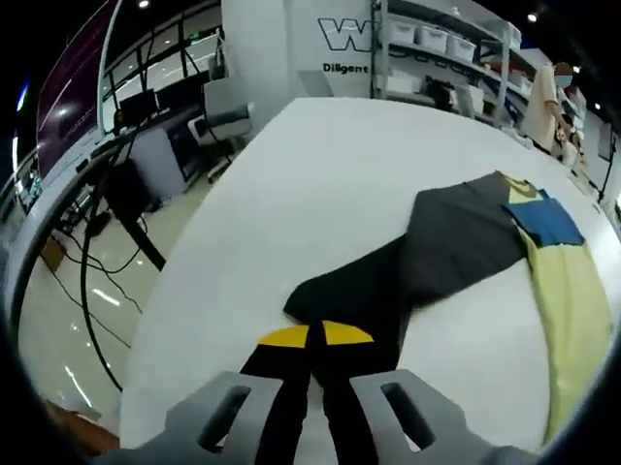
Input: The desk chair @ <228, 121> is how far from the sleeve @ <379, 276>?
Output: I get 197.4 cm.
Input: Pixel <329, 143> is how far from pixel <297, 172>?
Output: I get 11.7 cm.
Input: Pixel <390, 98> is how far from pixel <152, 325>?
Output: I get 220.9 cm.
